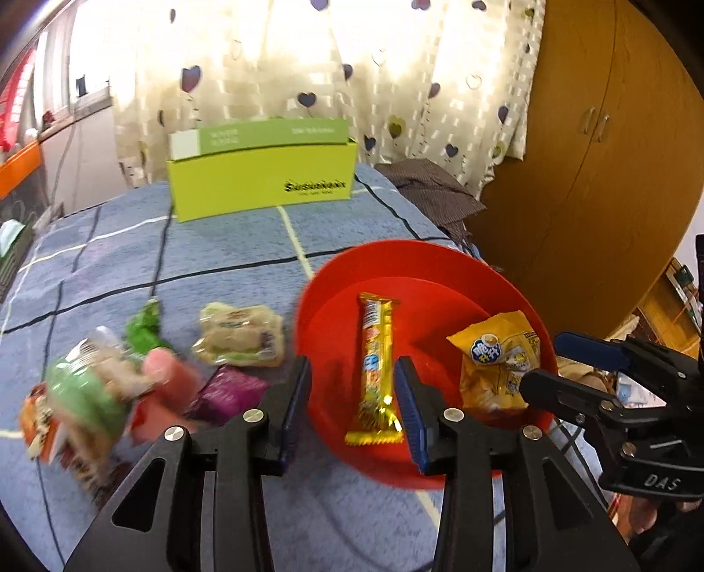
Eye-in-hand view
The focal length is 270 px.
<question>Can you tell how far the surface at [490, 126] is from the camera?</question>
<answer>66.1 centimetres</answer>
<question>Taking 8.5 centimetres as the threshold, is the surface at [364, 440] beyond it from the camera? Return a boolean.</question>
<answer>true</answer>
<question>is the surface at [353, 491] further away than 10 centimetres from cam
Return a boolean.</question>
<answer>true</answer>
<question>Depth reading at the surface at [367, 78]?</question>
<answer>53.6 centimetres</answer>
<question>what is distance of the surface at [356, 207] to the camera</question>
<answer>39.9 centimetres</answer>
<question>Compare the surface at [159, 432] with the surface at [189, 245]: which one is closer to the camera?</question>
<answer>the surface at [159, 432]</answer>
